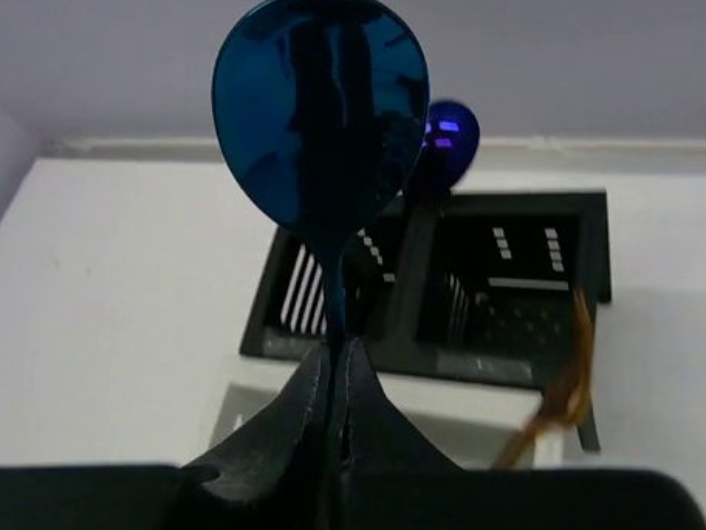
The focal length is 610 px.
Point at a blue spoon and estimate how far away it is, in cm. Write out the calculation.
Position in the image: (321, 86)
Opposite edges: (214, 122), (395, 195)
Apparent size = sqrt((395 - 214)**2 + (195 - 122)**2) = 195 px
True size ~ 3.6 cm
Distance = focal length * true size / apparent size = 610 * 3.6 / 195 = 11.3 cm
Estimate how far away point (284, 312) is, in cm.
36.1
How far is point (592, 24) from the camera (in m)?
0.384
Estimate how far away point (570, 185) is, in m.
0.462
